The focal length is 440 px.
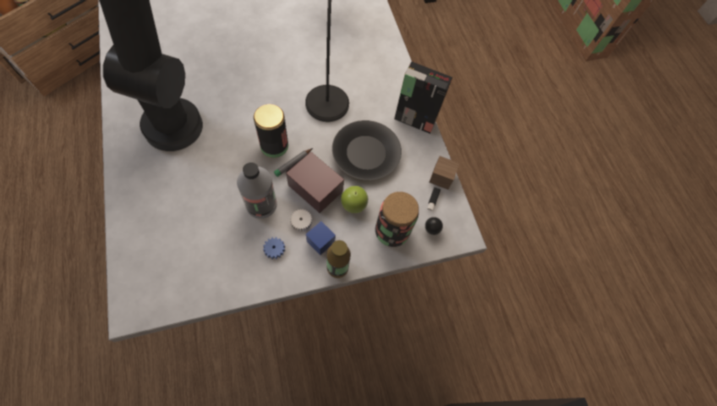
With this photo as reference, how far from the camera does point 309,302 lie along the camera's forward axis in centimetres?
164.2

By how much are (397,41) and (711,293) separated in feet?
5.388

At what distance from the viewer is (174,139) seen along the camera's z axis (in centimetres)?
99.0

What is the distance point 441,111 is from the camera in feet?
6.771

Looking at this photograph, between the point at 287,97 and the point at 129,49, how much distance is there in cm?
39.0

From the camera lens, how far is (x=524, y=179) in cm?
193.5

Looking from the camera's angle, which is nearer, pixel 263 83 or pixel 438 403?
pixel 263 83

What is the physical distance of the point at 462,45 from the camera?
7.391 ft

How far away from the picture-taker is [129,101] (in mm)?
1067

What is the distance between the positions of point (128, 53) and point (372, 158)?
53.9 centimetres

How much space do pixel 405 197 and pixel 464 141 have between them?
1.231m

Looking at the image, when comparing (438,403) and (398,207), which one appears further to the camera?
(438,403)

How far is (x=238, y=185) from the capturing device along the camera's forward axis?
0.863 meters

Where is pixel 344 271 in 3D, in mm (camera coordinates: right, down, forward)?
(-28, 137, 882)

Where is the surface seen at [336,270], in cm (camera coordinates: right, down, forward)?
(-4.4, 13.2, 86.4)

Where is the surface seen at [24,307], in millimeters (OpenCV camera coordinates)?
(-1190, 373, 1565)

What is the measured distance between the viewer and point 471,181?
6.275 ft

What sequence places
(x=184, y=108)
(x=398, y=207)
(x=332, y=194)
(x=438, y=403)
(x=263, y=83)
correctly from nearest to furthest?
1. (x=398, y=207)
2. (x=332, y=194)
3. (x=184, y=108)
4. (x=263, y=83)
5. (x=438, y=403)

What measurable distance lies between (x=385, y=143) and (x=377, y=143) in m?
0.020

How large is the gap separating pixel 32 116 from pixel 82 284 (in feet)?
2.738

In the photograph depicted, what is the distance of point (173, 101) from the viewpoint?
35.52 inches

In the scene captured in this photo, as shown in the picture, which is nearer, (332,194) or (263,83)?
(332,194)

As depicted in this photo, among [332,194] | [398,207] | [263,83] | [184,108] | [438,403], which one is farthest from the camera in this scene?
[438,403]
